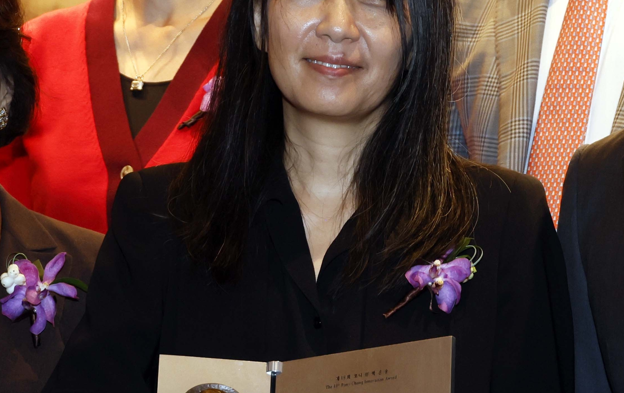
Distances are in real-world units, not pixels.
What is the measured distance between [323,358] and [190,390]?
0.21 metres

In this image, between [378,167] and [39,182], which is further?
[39,182]

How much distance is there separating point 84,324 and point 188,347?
18 cm

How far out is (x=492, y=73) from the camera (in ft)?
10.3

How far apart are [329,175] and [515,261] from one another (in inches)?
13.8

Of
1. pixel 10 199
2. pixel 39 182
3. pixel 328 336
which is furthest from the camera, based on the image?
pixel 39 182

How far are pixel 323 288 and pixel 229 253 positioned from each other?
159 millimetres

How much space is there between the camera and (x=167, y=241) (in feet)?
7.79

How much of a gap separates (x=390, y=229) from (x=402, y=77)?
0.86 feet

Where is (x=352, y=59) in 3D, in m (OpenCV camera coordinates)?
(0.07, -0.22, 2.33)

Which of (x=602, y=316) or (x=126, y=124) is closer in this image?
(x=602, y=316)

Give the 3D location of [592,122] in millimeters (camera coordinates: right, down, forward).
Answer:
(578, -152, 2994)

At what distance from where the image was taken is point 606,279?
7.69 ft

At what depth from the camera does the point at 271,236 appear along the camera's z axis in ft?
7.77

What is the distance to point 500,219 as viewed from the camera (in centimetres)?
233

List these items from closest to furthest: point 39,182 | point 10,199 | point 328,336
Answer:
point 328,336
point 10,199
point 39,182

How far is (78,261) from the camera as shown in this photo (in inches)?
107

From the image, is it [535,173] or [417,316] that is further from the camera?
[535,173]

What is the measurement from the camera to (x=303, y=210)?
2.41 meters

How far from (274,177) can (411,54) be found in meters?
0.30

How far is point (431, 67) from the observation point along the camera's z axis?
2.39 metres

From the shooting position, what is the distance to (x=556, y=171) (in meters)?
2.95

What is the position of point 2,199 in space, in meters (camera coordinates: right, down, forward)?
(-0.58, 0.00, 2.81)
